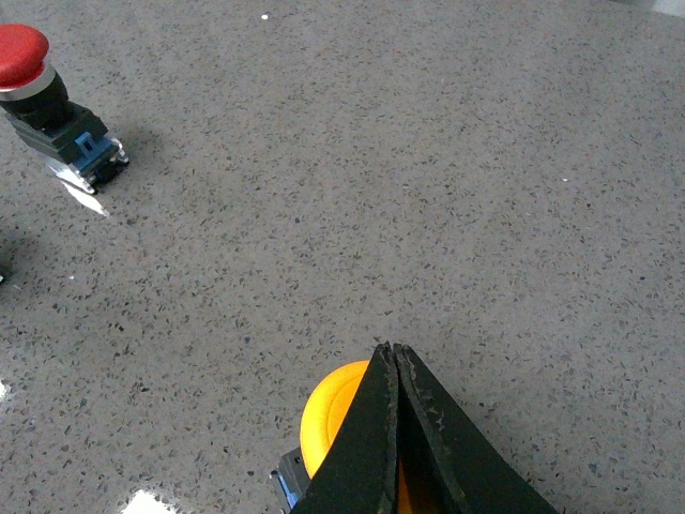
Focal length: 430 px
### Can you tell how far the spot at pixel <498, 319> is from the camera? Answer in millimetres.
That's 197 millimetres.

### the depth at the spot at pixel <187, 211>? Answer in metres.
0.230 metres or so.

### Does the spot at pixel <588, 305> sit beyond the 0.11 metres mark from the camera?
yep

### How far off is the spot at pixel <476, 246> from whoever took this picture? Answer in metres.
That's 0.216 metres.

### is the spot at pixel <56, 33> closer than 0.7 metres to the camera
yep

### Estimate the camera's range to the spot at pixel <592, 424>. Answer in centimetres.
It's about 17.4 centimetres away.

